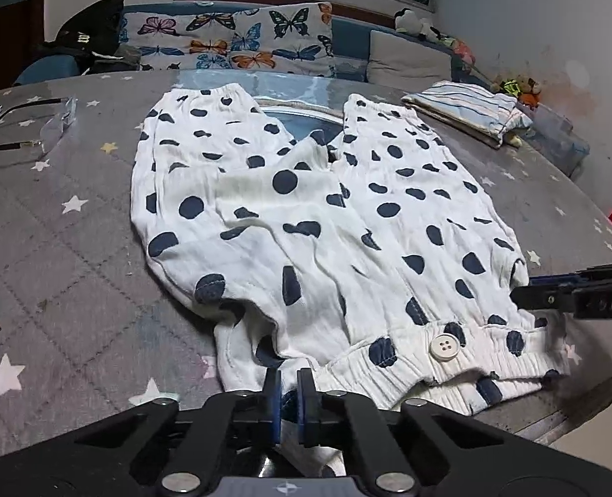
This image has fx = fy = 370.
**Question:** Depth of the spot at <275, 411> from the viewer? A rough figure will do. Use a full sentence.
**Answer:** Along the camera's viewing axis, the spot at <275, 411> is 10 centimetres out.

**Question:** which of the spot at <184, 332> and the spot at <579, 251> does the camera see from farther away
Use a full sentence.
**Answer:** From the camera's viewpoint, the farther of the spot at <184, 332> and the spot at <579, 251> is the spot at <579, 251>.

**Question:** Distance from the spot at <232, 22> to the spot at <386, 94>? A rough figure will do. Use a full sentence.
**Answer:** In the real scene, the spot at <386, 94> and the spot at <232, 22> are separated by 146 centimetres, point to point.

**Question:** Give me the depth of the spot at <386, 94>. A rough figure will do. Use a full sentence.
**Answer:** The z-distance from the camera to the spot at <386, 94> is 71 centimetres.

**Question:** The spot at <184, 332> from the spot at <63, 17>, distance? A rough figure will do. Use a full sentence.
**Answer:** The direct distance between the spot at <184, 332> and the spot at <63, 17> works out to 237 centimetres.

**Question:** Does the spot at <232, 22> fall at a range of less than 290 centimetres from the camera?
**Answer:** Yes

